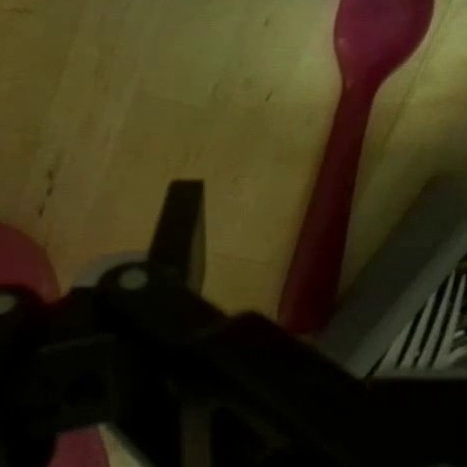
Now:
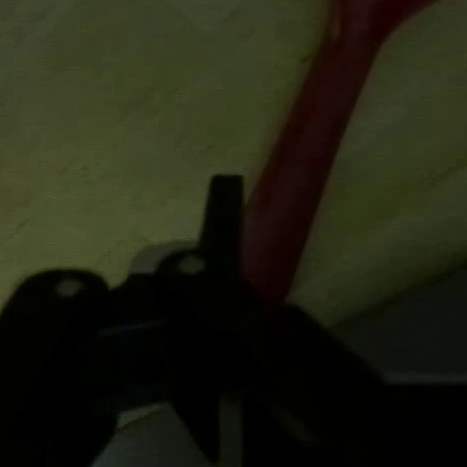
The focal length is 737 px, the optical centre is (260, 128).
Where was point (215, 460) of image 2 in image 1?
on the gripper
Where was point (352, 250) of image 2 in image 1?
[358, 204]
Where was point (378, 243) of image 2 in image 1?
[373, 192]
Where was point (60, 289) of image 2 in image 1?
on the gripper
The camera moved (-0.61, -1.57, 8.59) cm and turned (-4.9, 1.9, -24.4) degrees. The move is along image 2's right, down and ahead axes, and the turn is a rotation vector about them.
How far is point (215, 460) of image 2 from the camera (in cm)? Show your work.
Match in image 1: it moves with the camera, so can't triangulate
Depth by eye ≈ 10.7 cm
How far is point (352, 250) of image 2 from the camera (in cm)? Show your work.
Match in image 1: (358, 204)
Lens distortion: small
Corrected for the turn = (358, 204) rotated by (4.9, -1.9, 24.4) degrees = (307, 171)
Parallax in y = 171 - 250 = -79 px
Pixels from centre = 171 - 128 = 43 px
Depth = (focal length · move down - pixels from centre · move ahead) / parallax = (737 · (-1.57) - 43 · 8.59) / (-79) = (-1157.09 - 369.37) / (-79) = -1526.46 / (-79) = 19.3 cm
